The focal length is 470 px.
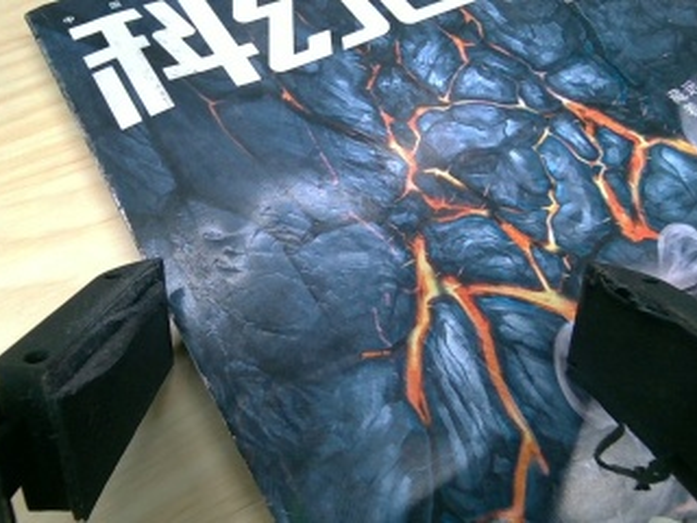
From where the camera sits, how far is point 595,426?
0.085 meters

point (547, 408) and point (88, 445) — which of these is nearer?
point (88, 445)

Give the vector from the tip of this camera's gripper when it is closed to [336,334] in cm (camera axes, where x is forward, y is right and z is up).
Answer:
(-2.4, -0.7, -0.6)

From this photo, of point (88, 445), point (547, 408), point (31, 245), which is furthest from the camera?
point (31, 245)

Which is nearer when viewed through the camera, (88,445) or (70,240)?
(88,445)

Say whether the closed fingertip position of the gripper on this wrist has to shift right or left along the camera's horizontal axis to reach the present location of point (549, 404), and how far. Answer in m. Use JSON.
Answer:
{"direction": "right", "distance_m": 0.032}

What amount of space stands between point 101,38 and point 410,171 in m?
0.087

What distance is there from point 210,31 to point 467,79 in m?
0.070

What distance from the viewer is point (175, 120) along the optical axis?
0.350 feet

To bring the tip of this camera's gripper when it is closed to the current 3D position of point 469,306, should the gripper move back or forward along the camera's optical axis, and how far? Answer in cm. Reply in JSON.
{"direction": "back", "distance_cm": 2.0}

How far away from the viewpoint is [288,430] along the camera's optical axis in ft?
0.266

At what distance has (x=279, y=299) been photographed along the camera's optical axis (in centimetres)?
9.2

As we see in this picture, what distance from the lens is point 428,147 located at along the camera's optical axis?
0.363 ft

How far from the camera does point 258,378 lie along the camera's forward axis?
85mm

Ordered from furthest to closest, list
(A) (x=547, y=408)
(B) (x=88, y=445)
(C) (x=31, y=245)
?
1. (C) (x=31, y=245)
2. (A) (x=547, y=408)
3. (B) (x=88, y=445)

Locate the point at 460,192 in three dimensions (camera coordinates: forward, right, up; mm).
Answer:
(105, 25, 15)

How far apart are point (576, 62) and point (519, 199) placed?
53 millimetres

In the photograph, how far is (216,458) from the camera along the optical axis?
0.303ft

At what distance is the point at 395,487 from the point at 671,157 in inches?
3.90

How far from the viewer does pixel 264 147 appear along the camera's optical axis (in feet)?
0.348

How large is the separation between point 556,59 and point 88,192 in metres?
0.128

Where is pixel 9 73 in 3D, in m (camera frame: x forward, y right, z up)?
(0.128, -0.096, 0.053)

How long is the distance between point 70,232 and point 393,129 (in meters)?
0.081

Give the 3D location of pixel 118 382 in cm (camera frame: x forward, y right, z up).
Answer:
(6.8, -3.4, -1.8)

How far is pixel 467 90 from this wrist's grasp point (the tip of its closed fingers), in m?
0.057

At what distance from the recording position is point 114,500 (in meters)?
0.087
